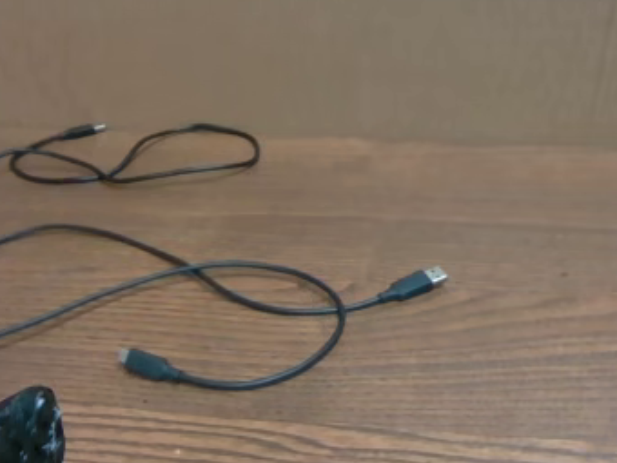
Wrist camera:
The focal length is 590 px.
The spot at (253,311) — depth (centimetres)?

I'd say 38.8 cm.

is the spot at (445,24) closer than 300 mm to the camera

No.

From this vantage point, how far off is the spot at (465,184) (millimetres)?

521 mm or so.

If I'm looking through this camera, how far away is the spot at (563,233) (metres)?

Its depth is about 0.445 m.

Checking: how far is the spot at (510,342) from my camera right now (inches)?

About 13.7 in from the camera.

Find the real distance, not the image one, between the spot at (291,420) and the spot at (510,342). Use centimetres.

Somewhere around 13.9 cm.

